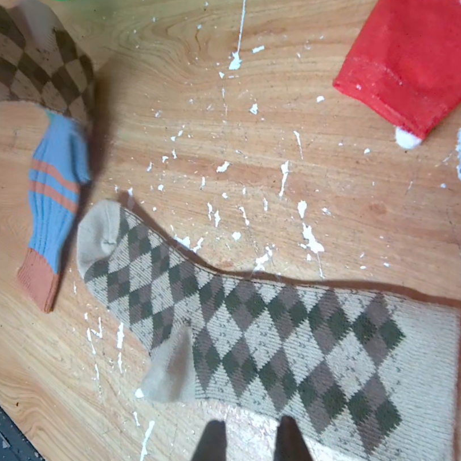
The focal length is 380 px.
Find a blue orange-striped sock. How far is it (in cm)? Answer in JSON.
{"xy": [60, 159], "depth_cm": 36.9}
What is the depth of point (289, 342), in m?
0.227
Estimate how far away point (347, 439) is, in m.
0.198
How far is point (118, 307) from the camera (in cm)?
31.3
